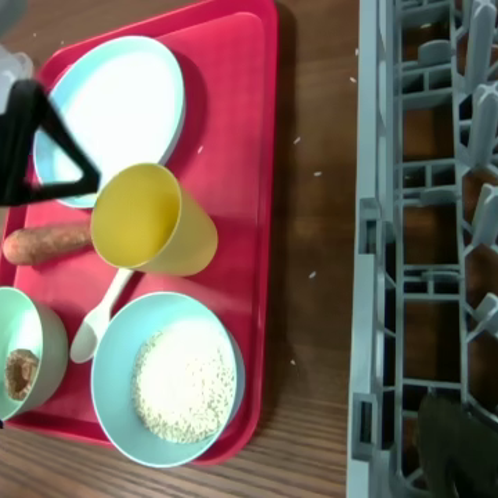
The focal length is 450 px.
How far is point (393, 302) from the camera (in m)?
0.288
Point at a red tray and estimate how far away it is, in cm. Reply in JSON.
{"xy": [217, 33], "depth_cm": 42.8}
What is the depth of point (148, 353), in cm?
35.9
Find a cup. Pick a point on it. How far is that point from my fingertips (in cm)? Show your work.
Where the fingertips would meet: pixel (201, 413), depth ≈ 9.5 cm
Cup: pixel (154, 230), depth ≈ 35.8 cm
Ahead = object depth − fingertip depth = 35.8 − 9.5 = 26.3 cm
Right of the fingertips ≈ -3.8 cm
Down from the fingertips ≈ -4.9 cm
Distance = √(ahead² + right² + down²) = √(26.3² + (-3.8)² + (-4.9)²) = 27.0 cm
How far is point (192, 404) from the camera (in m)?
0.331
